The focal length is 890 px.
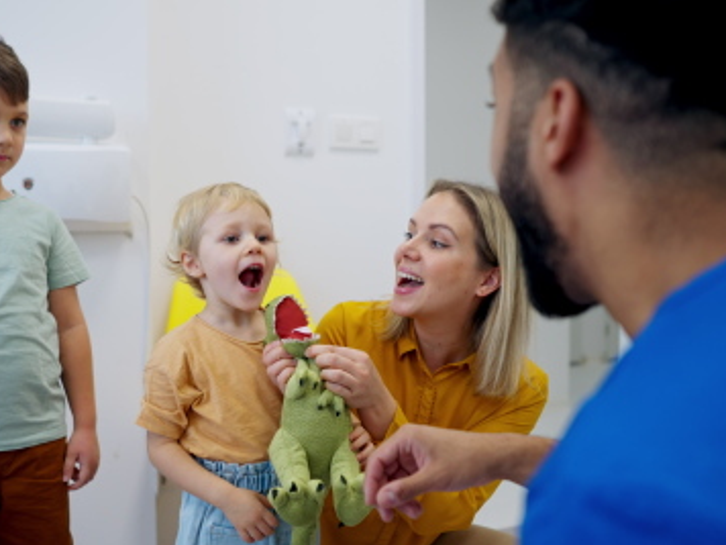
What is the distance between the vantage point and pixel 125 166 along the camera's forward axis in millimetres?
2067

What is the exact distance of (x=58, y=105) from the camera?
77.4 inches

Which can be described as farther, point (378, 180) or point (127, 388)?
point (378, 180)

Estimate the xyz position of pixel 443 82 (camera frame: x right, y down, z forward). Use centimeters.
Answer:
(41, -98, 471)

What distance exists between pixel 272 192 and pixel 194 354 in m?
1.23

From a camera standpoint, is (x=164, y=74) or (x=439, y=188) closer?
(x=439, y=188)

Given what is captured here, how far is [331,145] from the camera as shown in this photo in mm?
2609

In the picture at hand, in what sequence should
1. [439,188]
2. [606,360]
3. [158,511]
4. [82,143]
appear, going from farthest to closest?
[606,360] → [158,511] → [82,143] → [439,188]

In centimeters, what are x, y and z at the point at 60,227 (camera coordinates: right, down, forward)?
(-57, -9, 165)

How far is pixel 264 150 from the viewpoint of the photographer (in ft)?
8.27

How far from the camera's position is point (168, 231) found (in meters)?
2.39

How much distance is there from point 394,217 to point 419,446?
163 centimetres

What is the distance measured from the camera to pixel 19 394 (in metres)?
1.50

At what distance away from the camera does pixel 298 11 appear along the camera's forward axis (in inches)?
101

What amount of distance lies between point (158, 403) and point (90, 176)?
0.86m

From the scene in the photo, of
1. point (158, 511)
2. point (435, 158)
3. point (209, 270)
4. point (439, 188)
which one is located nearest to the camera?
point (209, 270)

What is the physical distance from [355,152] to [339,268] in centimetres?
35

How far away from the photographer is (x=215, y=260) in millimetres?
1396

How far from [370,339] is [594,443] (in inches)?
42.2

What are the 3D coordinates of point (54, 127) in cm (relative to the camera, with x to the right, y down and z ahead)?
(-70, -33, 197)

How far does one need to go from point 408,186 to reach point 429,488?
1.69 metres

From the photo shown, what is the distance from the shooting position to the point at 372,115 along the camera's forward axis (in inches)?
105

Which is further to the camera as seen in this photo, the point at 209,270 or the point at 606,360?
the point at 606,360
